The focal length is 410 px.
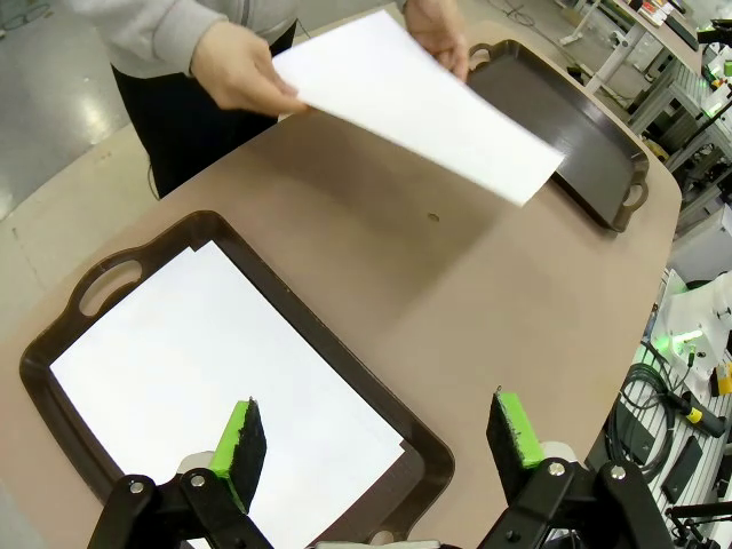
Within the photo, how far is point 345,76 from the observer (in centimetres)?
36.3

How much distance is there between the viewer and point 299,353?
0.41m

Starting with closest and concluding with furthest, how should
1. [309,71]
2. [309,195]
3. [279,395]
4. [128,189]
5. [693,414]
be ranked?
[309,71] < [279,395] < [309,195] < [693,414] < [128,189]

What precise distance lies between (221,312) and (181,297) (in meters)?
0.05

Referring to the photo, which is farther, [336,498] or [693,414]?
[693,414]

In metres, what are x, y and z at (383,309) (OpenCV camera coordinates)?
(0.023, 0.040, 0.455)

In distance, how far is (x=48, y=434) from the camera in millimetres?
316

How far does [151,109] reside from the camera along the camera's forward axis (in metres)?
0.55

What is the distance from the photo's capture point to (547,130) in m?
0.65

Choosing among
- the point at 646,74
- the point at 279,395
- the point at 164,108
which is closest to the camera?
the point at 279,395

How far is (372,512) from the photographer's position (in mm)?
361

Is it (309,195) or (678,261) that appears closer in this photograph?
(309,195)

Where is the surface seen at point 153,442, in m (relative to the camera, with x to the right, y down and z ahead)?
(-0.204, 0.164, 0.343)

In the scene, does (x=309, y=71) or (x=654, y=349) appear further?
(x=654, y=349)

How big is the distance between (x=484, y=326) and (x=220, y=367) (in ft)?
0.99

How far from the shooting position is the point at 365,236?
487 millimetres

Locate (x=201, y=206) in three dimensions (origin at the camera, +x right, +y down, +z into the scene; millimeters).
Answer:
(-189, -78, 456)

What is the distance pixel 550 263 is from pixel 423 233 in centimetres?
19.3

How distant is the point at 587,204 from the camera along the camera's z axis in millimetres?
572

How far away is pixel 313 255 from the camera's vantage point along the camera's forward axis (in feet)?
1.52

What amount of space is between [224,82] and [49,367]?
1.123 feet

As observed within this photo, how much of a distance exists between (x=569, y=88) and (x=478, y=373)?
2.062 feet

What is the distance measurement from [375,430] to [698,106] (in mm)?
2122
